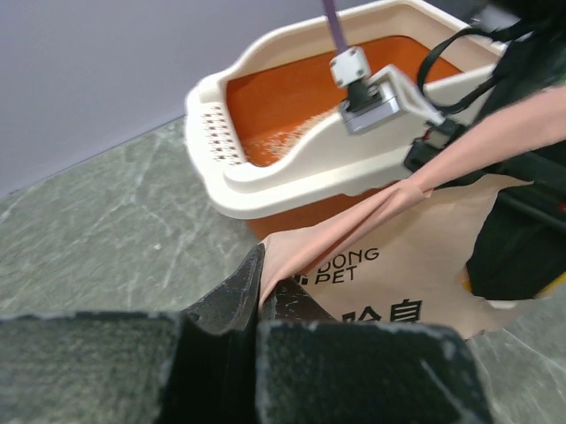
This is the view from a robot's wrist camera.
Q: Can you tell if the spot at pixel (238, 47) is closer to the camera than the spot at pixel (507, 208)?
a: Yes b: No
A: b: No
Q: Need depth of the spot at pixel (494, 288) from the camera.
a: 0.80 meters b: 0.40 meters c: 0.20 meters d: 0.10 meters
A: c: 0.20 meters
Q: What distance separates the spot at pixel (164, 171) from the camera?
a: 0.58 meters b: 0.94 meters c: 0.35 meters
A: a: 0.58 meters
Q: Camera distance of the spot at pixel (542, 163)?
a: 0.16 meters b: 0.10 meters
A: a: 0.16 meters
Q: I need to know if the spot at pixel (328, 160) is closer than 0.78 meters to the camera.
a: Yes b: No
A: a: Yes
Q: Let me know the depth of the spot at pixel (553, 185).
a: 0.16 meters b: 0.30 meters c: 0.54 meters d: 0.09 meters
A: a: 0.16 meters
